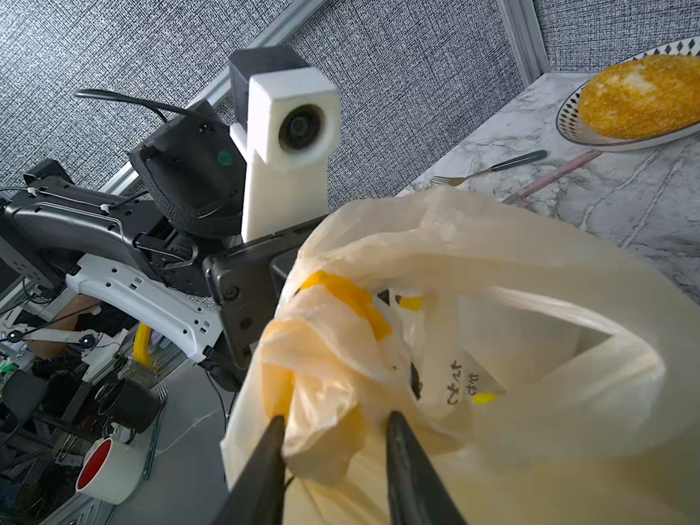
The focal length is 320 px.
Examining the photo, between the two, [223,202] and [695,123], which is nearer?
[223,202]

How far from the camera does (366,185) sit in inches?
31.81

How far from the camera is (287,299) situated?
115 mm

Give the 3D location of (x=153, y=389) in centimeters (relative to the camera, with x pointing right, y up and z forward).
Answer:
(-53.2, -31.9, 85.3)

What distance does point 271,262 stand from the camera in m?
0.150

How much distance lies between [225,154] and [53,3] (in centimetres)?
64.5

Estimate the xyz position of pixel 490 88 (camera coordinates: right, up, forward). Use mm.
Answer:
(337, 393, 772)

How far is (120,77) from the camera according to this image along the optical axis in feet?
1.924

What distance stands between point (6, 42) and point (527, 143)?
949mm

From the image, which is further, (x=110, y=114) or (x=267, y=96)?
(x=110, y=114)

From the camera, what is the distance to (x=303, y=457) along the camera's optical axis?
84 mm

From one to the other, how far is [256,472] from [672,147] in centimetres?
58.3

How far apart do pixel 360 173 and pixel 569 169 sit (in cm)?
43.2

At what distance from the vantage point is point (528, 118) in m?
0.646

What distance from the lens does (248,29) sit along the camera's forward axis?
59.6cm

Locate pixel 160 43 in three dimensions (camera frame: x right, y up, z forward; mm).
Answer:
(-358, 385, 576)

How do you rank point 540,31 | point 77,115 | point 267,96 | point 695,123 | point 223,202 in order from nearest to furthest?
point 267,96 < point 223,202 < point 695,123 < point 77,115 < point 540,31

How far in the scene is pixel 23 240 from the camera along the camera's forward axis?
32.5 cm

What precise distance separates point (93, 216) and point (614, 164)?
646mm

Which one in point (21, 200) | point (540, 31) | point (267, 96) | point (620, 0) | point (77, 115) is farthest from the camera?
point (540, 31)

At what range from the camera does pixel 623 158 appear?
17.92 inches

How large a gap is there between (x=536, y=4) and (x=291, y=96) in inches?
32.59
